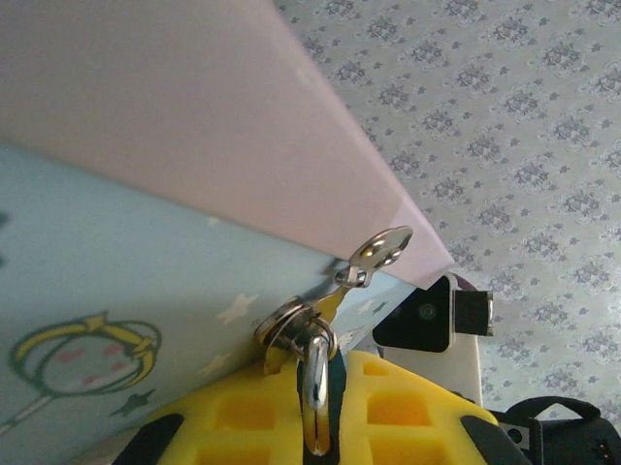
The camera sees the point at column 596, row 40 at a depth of 57 cm.
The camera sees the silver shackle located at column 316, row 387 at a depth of 7 cm.
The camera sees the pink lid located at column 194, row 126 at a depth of 4 cm.
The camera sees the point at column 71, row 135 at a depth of 3 cm.
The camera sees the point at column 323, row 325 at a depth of 8 cm.
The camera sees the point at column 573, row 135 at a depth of 59 cm.
